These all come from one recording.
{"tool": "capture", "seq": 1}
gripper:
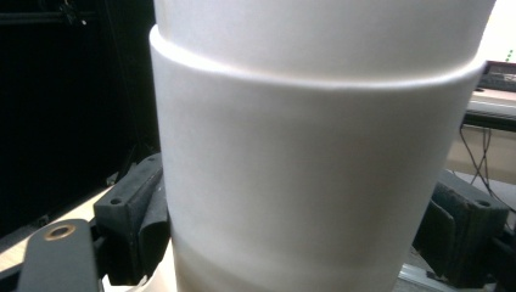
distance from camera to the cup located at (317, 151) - 0.04m
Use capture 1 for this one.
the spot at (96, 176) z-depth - 1.37m
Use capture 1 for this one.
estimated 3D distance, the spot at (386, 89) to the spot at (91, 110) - 1.47m
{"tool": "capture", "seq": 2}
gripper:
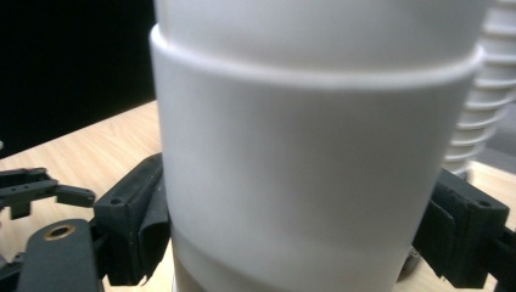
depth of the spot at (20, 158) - 0.46m
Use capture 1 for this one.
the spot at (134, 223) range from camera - 0.07m
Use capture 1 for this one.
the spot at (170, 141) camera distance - 0.06m
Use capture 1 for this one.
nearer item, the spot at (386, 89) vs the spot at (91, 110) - the spot at (386, 89)
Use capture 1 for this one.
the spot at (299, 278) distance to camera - 0.06m
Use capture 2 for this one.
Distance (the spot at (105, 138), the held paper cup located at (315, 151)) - 0.56m
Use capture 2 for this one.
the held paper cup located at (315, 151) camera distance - 0.04m
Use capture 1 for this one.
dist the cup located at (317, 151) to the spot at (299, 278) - 0.03m
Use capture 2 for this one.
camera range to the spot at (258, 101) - 0.04m
